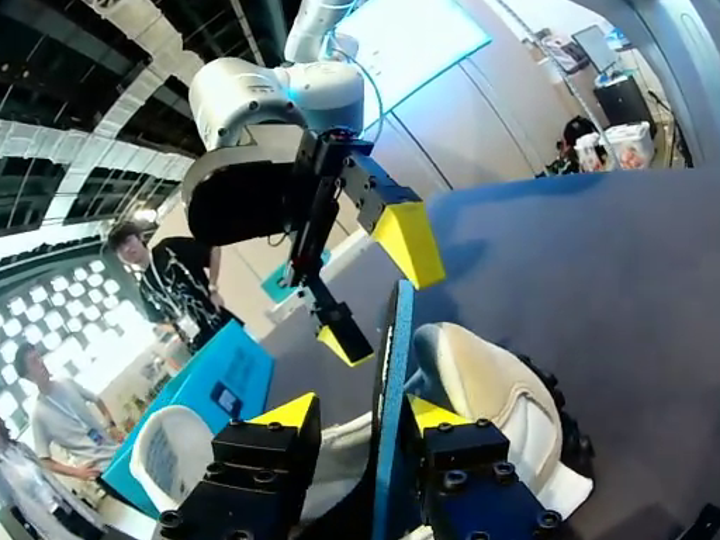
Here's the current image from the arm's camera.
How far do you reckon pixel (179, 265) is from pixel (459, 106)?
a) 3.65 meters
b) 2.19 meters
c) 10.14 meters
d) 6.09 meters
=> b)
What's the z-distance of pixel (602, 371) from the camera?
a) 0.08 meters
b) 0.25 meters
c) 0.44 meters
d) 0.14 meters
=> d)
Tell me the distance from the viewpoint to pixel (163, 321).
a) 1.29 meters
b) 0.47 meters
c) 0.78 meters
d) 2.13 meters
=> a)
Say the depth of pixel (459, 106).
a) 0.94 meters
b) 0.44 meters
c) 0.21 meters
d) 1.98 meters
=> d)
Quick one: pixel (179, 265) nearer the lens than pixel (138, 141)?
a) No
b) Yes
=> b)
